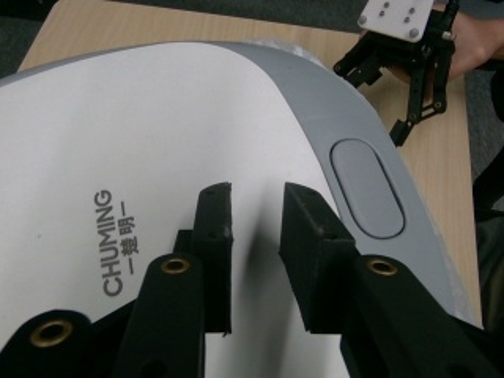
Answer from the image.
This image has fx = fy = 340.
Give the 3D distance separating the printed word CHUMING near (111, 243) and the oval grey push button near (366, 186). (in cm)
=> approx. 9.6 centimeters
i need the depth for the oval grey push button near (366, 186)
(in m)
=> approx. 0.129 meters
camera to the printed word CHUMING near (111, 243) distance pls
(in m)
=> approx. 0.121 meters
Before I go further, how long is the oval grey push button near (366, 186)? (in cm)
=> approx. 4.1 centimeters
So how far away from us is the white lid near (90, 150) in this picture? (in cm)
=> approx. 13.6 centimeters
